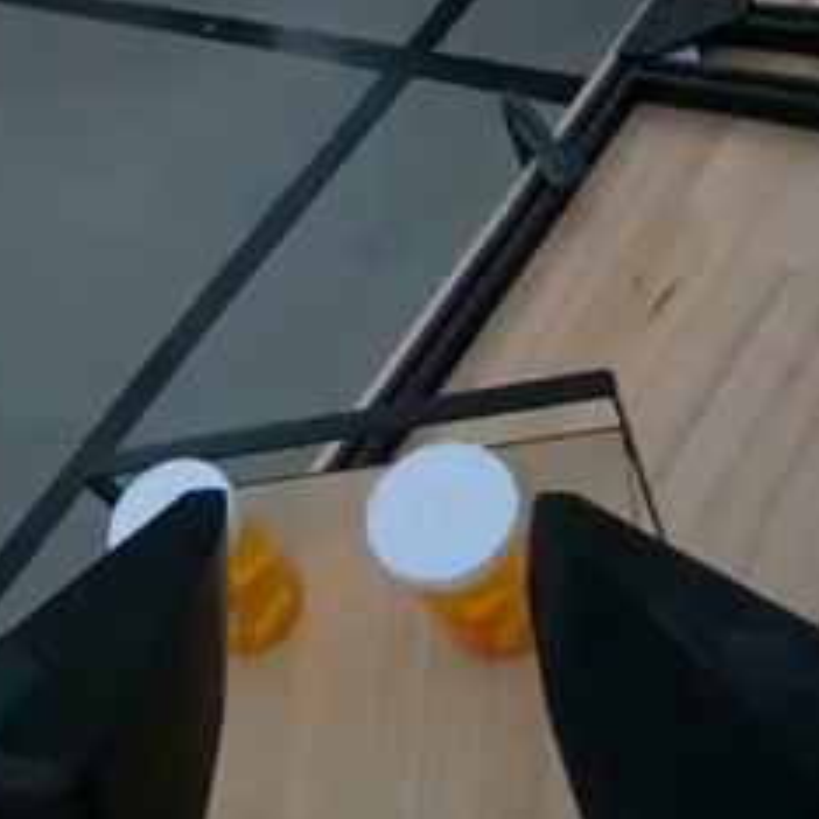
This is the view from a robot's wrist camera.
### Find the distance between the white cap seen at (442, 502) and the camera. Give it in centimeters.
32.4 cm.

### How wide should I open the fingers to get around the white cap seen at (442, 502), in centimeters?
4.5 cm.

